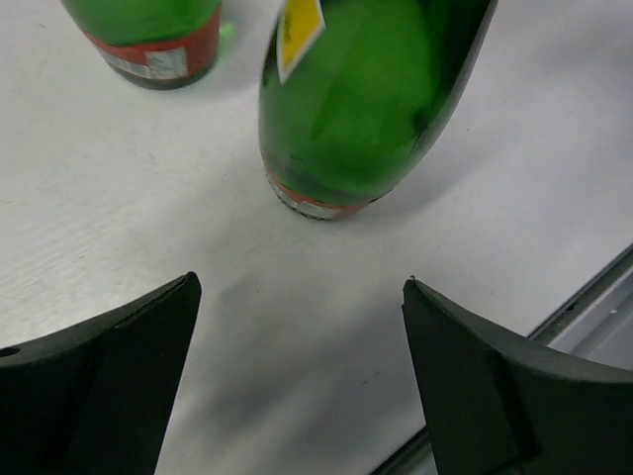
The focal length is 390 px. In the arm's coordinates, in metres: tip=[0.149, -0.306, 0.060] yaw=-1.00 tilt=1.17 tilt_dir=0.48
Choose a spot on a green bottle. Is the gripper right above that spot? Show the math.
Green bottle: pixel (366, 76)
Spot straight below the gripper: (285, 299)
Error right in the image ≈ 0.007 m
Error up in the image ≈ 0.046 m
Image right, in the arm's axes = (cos(yaw), sin(yaw)) = (cos(-1.00), sin(-1.00)) = (0.540, -0.841)
Image up, in the arm's axes = (-sin(yaw), cos(yaw)) = (0.841, 0.540)
Move = error right × image right + error up × image up = 0.007 × (0.540, -0.841) + 0.046 × (0.841, 0.540) = (0.042, 0.019) m
Goal = tip + move = (0.149, -0.306) + (0.042, 0.019) = (0.191, -0.287) m
Distance to move = √(0.042² + 0.019²) = 0.046 m
Lined up (within 0.02 m)? 0.046 ≥ 0.02, so no
